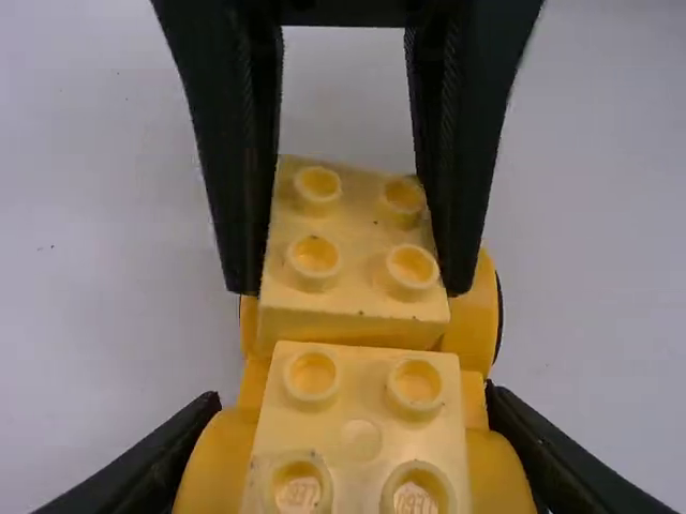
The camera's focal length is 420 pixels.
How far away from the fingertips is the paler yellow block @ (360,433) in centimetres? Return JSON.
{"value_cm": 3.4}
